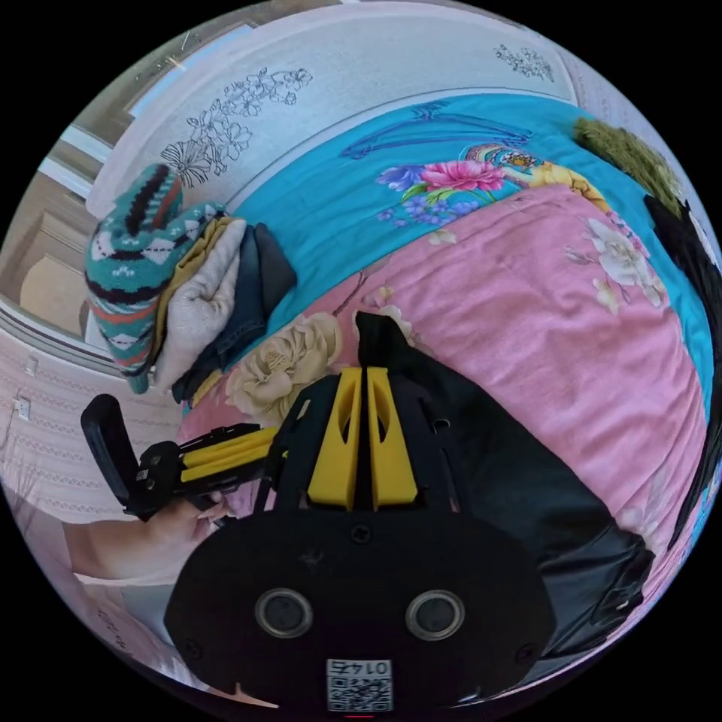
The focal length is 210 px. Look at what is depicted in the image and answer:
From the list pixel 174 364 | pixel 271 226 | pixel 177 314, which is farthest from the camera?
pixel 271 226

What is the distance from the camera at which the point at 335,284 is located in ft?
0.91

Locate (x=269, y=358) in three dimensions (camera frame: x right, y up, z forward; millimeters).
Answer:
(-133, 17, 285)

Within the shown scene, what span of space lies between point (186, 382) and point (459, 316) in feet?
1.62

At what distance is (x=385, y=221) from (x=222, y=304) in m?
0.28

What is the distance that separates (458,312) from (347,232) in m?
0.23

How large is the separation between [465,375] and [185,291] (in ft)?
1.19

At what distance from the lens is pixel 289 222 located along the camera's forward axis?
0.36 metres

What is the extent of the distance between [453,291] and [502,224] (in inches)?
4.92

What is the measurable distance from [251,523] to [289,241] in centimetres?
42.5

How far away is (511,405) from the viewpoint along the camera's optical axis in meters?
0.15

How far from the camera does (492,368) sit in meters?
0.17

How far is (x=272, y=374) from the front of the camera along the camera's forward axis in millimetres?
274

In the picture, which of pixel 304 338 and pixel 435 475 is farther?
pixel 304 338

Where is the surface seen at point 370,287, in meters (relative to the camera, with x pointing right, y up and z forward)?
(0.010, 0.102, 0.248)

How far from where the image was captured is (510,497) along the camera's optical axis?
0.13m

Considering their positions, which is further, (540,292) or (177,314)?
(177,314)

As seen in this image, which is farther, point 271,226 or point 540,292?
point 271,226

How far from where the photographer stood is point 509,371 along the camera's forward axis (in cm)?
16.0

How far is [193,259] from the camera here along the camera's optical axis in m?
0.23

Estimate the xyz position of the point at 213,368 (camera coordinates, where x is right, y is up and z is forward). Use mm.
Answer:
(-276, 2, 335)

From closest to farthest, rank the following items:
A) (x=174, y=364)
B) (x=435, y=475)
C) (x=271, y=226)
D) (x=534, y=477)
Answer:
1. (x=435, y=475)
2. (x=534, y=477)
3. (x=174, y=364)
4. (x=271, y=226)

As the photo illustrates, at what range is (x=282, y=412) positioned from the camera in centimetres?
25.2
